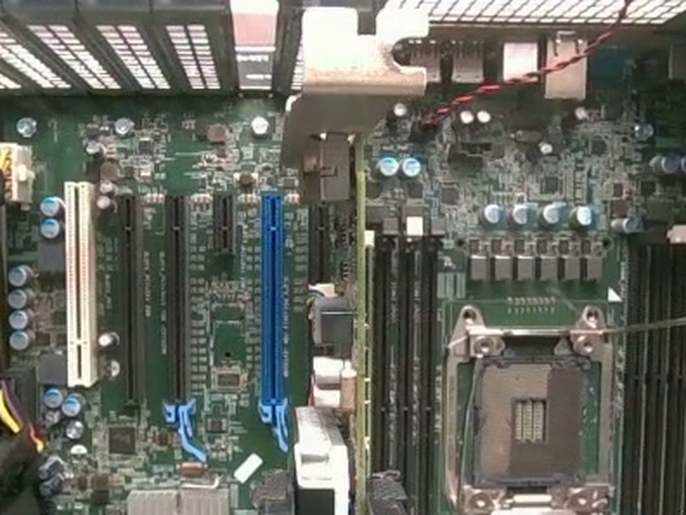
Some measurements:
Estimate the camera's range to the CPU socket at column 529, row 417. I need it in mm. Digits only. 310
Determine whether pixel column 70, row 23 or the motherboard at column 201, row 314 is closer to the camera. pixel column 70, row 23
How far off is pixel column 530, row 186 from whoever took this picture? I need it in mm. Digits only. 310
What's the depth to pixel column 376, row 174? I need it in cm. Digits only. 30.1
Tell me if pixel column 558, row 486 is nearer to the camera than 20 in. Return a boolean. True
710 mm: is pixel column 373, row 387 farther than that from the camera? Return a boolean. False
